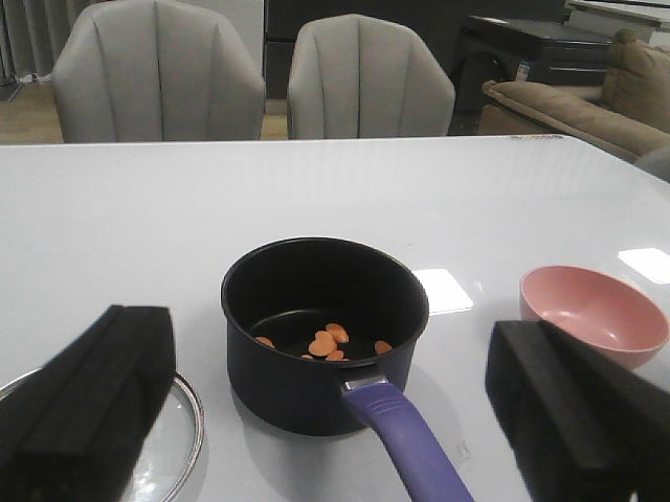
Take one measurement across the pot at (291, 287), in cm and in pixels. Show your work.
True span ≈ 13.7 cm
Edges: (241, 401), (409, 363)
Span in pixels = √((409 - 241)² + (401 - 363)²) = 172 px
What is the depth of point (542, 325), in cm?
10.1
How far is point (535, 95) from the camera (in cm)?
172.7
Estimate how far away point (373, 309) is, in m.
0.496
